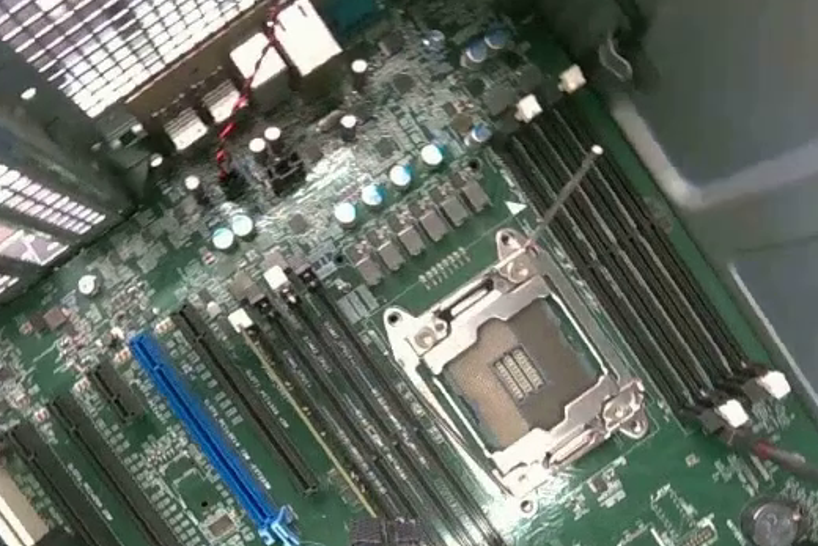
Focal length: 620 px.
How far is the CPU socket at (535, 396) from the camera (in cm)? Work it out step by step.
Actual span ≈ 8.4 cm
Edges: (460, 289), (578, 457)
Span in pixels = √((578 - 460)² + (457 - 289)²) = 205 px
Distance from the camera = focal length × actual span / span in pixels = 620 × 8.4 / 205 = 25.4 cm
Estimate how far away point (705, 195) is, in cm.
23.8
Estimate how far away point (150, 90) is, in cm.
21.5
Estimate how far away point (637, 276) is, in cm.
25.2
